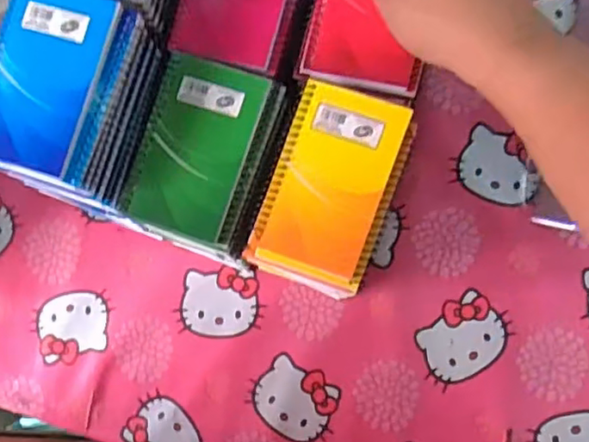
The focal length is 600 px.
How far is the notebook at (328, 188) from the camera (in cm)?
44.9
